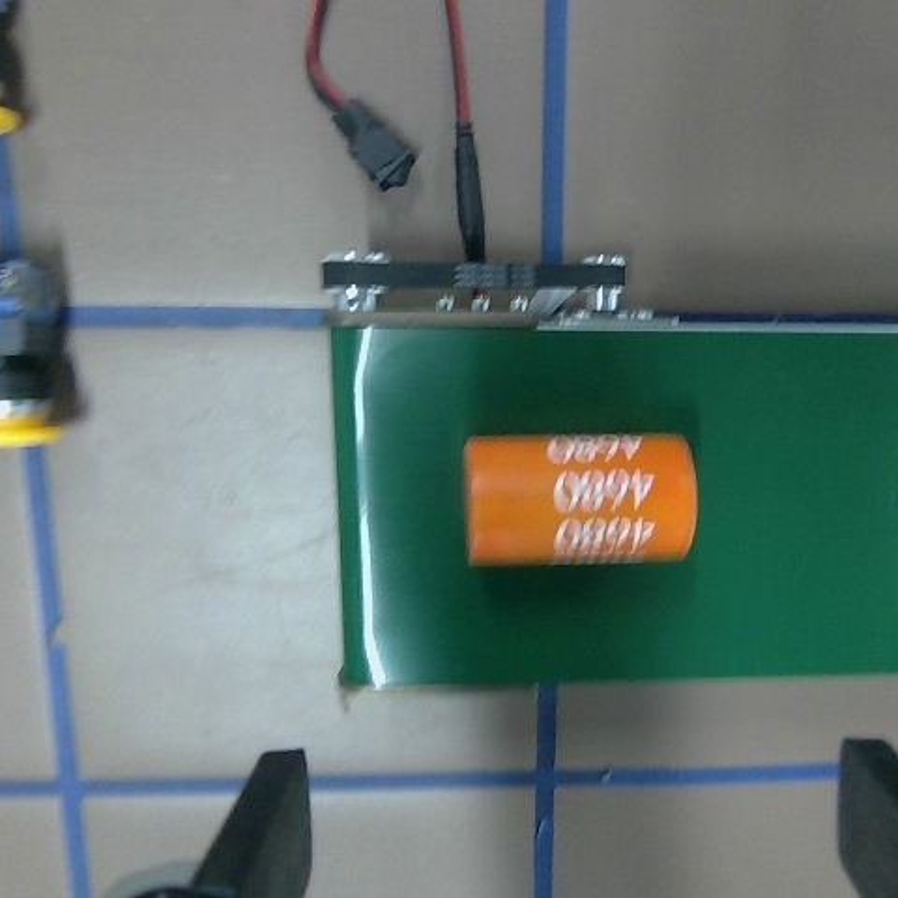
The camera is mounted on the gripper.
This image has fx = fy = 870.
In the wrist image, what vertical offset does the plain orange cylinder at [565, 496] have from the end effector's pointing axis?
Up by 25 mm.
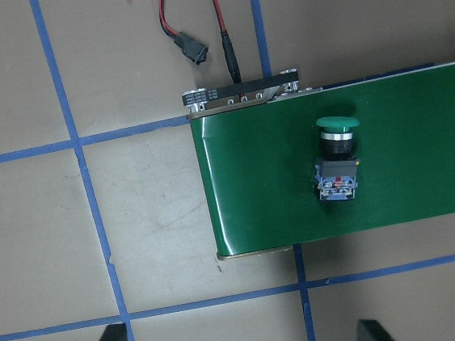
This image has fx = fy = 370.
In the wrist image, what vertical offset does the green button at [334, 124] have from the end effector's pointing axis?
Up by 101 mm.
